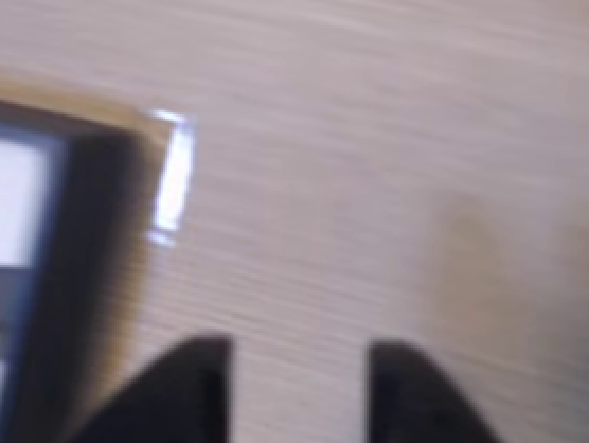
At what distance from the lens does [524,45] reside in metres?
0.183

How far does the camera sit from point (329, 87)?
0.598 feet

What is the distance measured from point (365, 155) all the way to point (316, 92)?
0.015m

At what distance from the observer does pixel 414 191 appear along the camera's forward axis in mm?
185

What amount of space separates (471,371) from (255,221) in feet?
0.171

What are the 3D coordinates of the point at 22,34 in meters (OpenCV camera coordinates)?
(-0.053, -0.037, 0.181)

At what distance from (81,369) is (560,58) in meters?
0.112

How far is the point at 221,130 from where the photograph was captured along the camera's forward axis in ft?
0.599

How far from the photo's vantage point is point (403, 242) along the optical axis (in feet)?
0.612

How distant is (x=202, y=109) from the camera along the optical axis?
0.182 meters

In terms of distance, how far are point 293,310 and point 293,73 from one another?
0.150ft

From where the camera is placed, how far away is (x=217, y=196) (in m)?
0.184

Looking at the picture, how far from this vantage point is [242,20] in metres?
0.181

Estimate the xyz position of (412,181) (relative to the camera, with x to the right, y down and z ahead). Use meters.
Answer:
(0.023, -0.008, 0.185)

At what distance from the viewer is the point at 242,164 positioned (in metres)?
0.184

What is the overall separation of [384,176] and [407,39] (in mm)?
27

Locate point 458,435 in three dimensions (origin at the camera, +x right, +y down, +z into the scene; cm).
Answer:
(1.8, 2.3, 10.2)

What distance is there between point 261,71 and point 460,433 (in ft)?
0.319
